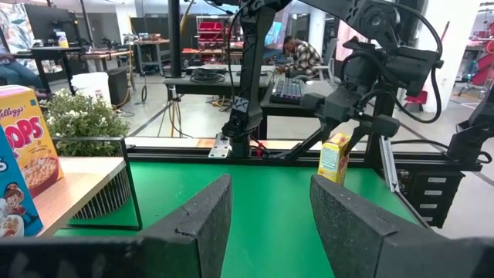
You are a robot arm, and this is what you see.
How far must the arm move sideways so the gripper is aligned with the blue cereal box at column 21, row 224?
22.0 cm left.
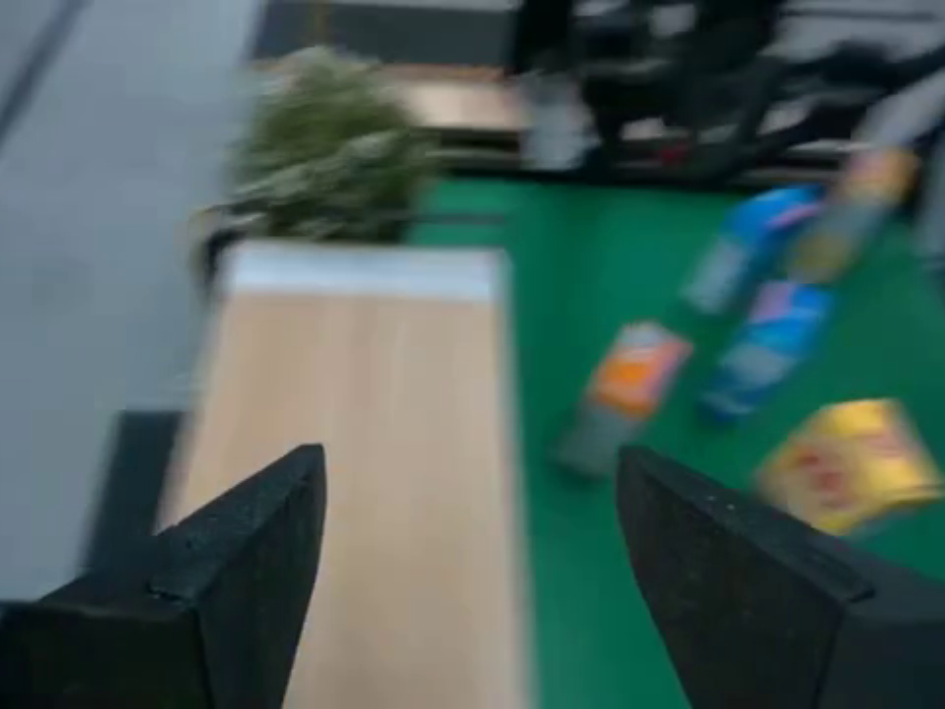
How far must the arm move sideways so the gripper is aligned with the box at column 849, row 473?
29.0 cm right.
